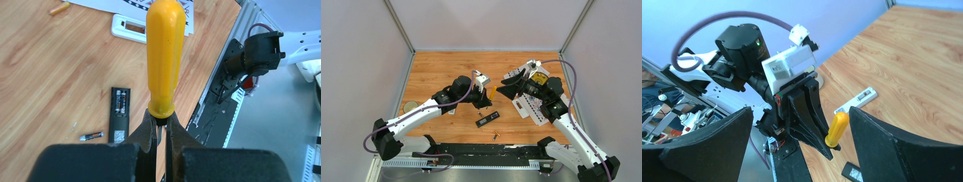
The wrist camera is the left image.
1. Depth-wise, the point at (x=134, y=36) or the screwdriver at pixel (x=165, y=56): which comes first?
the screwdriver at pixel (x=165, y=56)
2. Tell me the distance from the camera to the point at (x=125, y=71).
0.360 m
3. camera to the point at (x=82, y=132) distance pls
0.308 m
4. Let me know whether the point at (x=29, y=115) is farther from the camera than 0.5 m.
no
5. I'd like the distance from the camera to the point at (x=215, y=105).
0.440 m
